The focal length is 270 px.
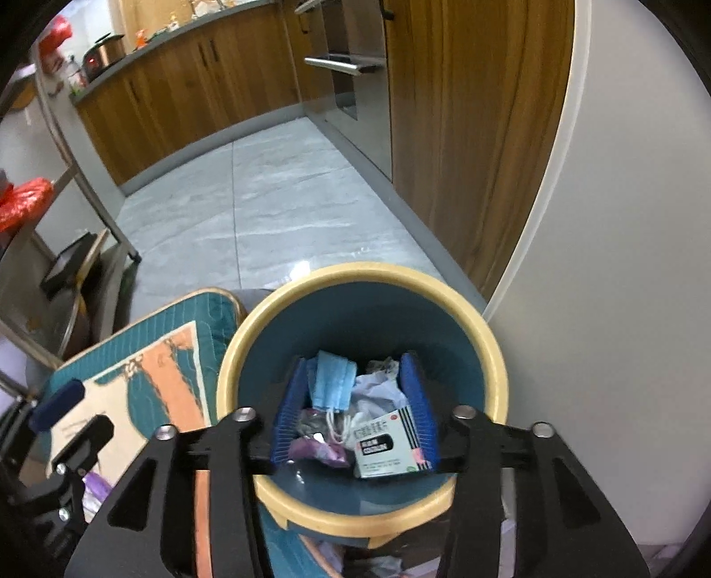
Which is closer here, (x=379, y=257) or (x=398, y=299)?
(x=398, y=299)

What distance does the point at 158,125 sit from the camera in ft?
3.142

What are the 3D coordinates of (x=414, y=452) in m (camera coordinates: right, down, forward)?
(0.057, 0.154, 0.231)

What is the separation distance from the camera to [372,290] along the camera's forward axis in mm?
295

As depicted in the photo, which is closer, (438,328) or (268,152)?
(438,328)

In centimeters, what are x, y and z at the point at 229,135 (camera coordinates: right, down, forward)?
(-69.8, -87.9, 121.5)

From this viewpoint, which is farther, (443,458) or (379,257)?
(379,257)

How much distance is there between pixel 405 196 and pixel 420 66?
311mm

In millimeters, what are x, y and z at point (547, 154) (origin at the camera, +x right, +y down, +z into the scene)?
(194, -142, 200)

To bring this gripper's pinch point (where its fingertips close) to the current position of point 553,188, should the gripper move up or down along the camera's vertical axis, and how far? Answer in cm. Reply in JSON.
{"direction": "up", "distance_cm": 9.9}

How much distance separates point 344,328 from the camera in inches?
13.57

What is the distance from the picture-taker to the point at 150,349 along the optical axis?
0.286 m

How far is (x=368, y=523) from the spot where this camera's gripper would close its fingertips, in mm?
134

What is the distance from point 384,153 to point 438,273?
0.310m

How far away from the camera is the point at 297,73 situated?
1.053 m

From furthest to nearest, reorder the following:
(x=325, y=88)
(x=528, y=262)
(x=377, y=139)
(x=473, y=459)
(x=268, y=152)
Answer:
(x=268, y=152) > (x=325, y=88) > (x=377, y=139) > (x=528, y=262) > (x=473, y=459)

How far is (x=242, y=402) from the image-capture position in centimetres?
23.4

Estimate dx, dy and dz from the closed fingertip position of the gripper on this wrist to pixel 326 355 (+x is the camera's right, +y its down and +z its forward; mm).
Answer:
(-41, 44, 229)

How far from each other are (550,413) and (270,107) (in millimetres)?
1637

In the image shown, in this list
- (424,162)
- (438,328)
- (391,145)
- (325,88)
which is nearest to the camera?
(438,328)

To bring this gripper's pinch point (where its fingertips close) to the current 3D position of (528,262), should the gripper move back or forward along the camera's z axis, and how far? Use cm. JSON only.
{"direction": "forward", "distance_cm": 4.2}

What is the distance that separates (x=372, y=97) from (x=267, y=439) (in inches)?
25.80

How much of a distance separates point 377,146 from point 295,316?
0.514 meters

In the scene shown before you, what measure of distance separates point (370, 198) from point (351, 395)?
1.975 ft

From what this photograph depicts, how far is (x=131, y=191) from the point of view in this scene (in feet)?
3.763

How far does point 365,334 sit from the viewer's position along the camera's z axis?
0.358 m

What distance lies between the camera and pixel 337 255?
2.163ft
